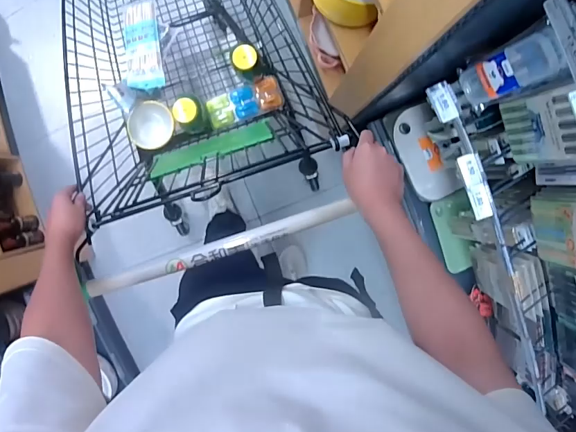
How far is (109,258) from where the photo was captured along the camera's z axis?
1503 millimetres

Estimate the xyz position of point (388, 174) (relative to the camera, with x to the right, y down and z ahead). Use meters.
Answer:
(0.141, -0.057, 0.591)

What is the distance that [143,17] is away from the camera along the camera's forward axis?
1012 mm

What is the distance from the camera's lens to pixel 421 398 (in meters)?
0.333

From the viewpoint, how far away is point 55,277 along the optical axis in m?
0.483

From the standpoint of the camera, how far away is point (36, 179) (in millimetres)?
1479

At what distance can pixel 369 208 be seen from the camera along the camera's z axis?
57.3 centimetres

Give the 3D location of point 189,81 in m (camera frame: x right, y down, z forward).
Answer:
(-0.266, -0.357, 1.093)

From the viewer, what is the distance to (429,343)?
0.436m

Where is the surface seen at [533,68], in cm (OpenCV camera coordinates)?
(32.2, -18.4, 46.9)

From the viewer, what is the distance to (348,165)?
2.014 feet

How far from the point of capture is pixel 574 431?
91.0 cm
